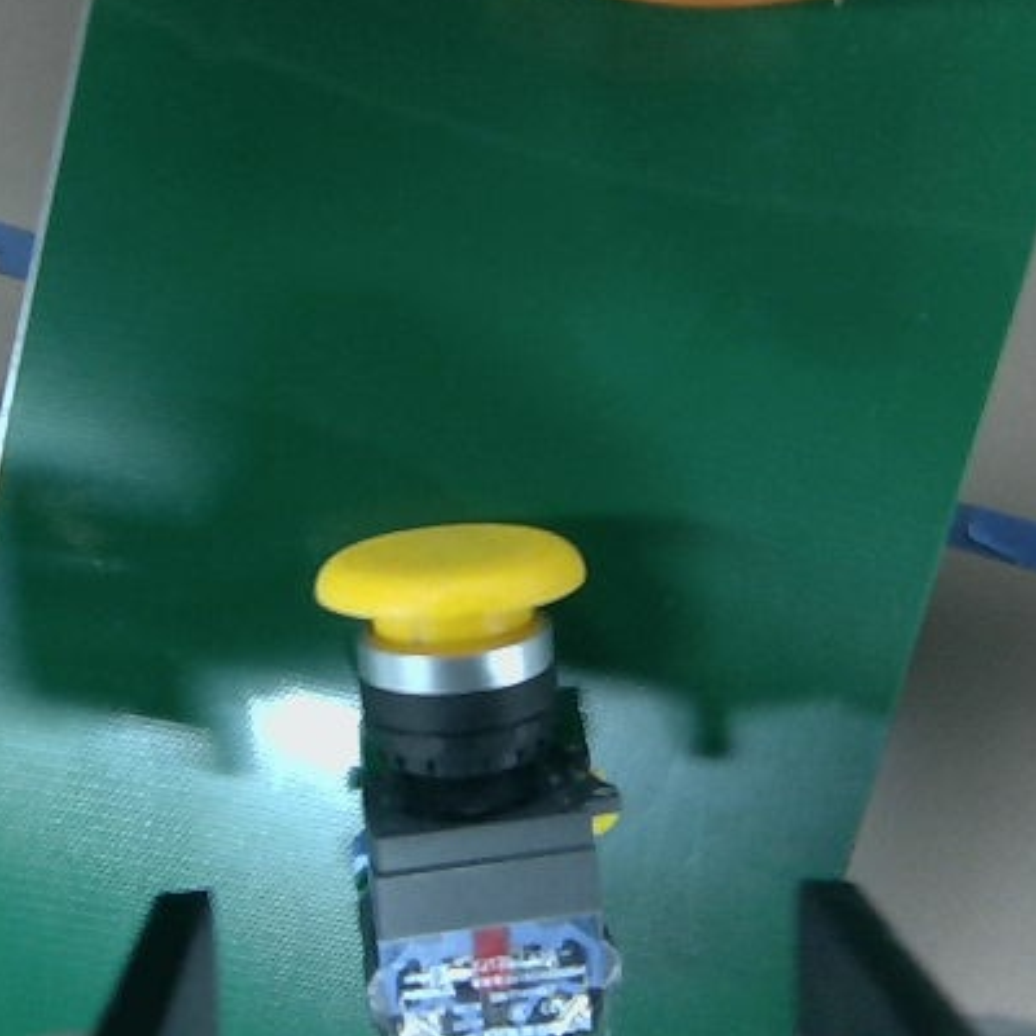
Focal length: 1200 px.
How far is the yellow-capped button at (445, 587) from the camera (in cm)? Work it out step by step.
Real size ≈ 3.7 cm
Opposite edges: (317, 587), (576, 587)
Size in the image = 576 - 317 = 259 px
Distance = focal length * real size / size in the image = 1200 * 3.7 / 259 = 17.1 cm
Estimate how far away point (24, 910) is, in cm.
19.5
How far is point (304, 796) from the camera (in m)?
0.19
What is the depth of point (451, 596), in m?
0.16
